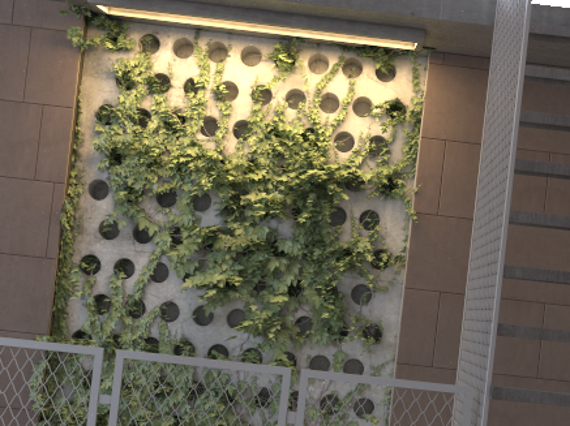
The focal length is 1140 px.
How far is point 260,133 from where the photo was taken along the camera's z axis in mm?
7778

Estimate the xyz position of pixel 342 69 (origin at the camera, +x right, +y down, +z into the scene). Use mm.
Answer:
(404, -986, 8007)

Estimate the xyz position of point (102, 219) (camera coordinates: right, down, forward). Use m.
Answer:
(-1.21, 0.05, 7.84)

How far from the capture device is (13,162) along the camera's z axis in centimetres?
776

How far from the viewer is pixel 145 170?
7.76 m

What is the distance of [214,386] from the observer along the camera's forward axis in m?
7.69

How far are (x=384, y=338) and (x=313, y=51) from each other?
200cm

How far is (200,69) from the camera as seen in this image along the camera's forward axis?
7.89 m

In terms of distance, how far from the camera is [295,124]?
7.79 meters

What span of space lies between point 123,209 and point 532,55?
2889 mm

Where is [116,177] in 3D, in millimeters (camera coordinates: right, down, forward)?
(-1111, -226, 7805)

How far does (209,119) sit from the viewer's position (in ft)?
26.2

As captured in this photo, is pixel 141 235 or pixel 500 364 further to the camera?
pixel 141 235

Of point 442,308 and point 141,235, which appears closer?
point 442,308

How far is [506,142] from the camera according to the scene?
5537 mm

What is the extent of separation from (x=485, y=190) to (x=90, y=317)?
9.73 feet

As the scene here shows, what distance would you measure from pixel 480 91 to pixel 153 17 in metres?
2.18

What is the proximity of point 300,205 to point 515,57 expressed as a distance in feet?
7.92

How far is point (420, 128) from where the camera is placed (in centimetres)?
768

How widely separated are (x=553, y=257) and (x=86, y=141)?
10.6ft
